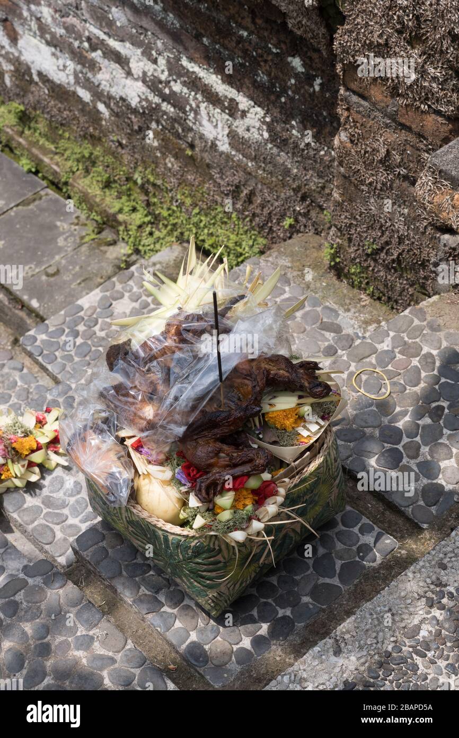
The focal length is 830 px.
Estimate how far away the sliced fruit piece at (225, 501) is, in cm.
315.0
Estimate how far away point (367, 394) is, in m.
4.172
